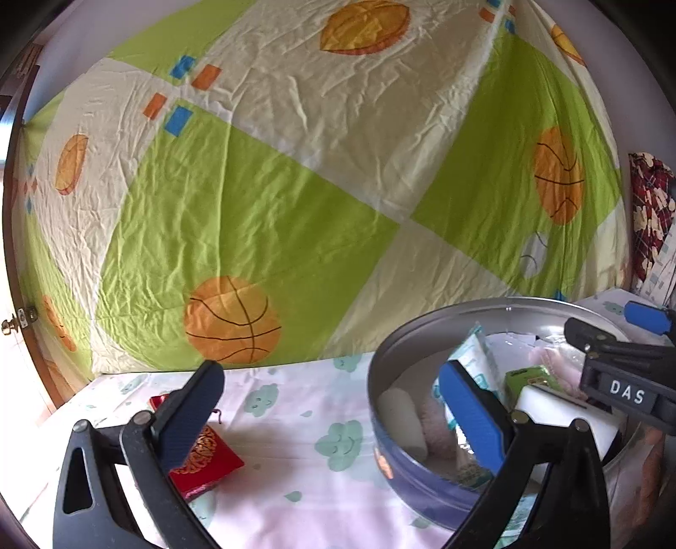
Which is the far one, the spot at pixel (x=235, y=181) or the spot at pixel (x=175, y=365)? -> spot at pixel (x=175, y=365)
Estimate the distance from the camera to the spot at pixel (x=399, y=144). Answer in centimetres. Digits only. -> 26.3
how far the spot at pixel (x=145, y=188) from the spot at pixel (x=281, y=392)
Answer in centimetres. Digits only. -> 33.9
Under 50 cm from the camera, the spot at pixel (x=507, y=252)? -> yes
